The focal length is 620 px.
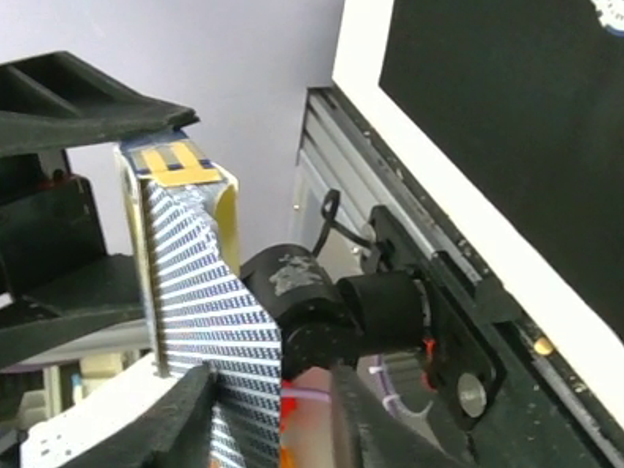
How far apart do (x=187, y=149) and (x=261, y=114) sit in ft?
1.642

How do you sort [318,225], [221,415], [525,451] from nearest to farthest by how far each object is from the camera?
[221,415], [525,451], [318,225]

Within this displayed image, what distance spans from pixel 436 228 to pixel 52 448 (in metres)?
0.324

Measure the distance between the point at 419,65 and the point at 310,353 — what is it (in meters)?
0.225

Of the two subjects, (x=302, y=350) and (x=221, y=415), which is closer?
(x=221, y=415)

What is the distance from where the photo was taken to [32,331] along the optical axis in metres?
0.238

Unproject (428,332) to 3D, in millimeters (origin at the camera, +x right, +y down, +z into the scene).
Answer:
(89, 75, 469)

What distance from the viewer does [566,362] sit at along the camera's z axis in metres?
0.363

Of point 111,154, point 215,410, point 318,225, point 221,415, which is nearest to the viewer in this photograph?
point 215,410

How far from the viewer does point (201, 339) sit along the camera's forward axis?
0.153 metres

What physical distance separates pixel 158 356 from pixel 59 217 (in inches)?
4.34

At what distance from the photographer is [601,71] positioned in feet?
1.027

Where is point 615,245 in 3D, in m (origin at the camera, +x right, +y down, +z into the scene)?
(0.150, 0.006, 0.310)

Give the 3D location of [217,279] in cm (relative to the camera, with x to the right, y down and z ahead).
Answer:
(-2.1, 1.0, 13.6)

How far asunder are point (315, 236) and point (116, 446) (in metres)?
0.616

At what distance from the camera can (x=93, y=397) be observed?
446 mm

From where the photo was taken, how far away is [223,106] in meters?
0.657

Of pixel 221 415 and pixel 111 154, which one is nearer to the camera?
pixel 221 415

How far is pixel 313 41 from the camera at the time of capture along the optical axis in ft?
2.123

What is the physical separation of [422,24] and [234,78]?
0.238 m

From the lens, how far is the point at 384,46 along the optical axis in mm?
517

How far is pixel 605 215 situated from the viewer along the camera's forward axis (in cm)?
31.5
